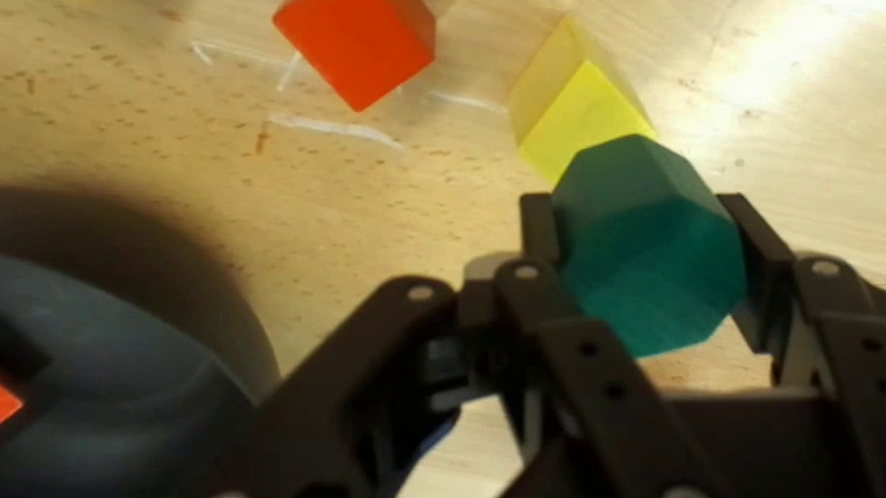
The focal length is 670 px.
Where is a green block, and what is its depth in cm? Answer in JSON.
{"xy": [649, 237], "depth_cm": 13.6}
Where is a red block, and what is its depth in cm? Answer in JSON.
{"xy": [355, 19], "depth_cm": 16.9}
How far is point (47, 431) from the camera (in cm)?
27.0
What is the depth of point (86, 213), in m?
0.202
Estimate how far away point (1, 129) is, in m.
0.209
